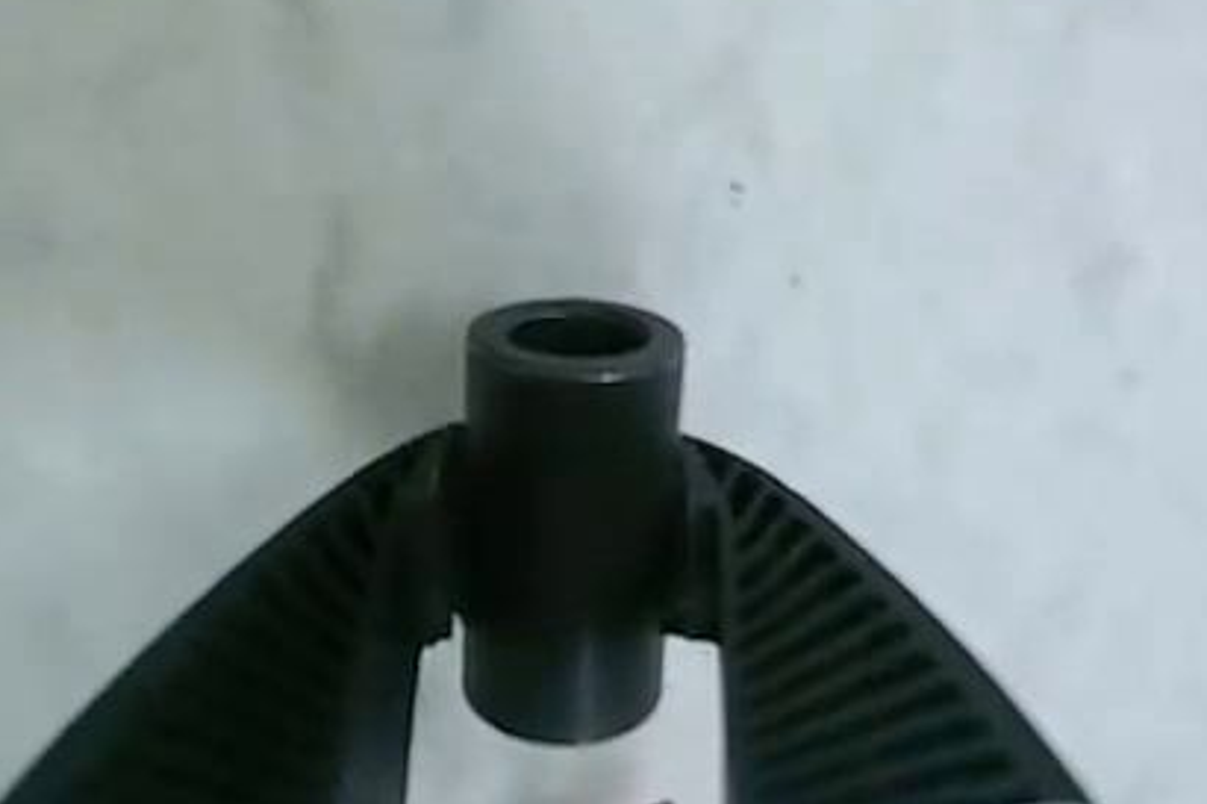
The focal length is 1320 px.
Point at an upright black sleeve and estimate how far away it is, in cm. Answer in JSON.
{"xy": [575, 393], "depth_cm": 11.0}
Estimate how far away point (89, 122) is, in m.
0.131
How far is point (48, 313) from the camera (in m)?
0.136
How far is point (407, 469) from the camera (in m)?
0.123
